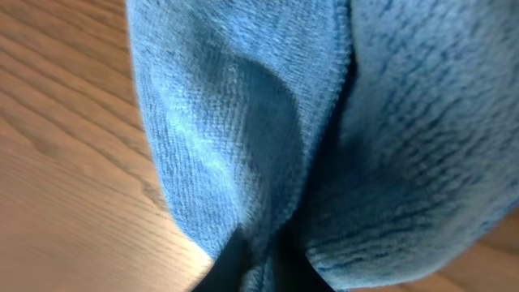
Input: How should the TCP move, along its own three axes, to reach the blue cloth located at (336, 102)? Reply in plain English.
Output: The fingertips need to go 31mm right, 44mm up and 28mm forward.
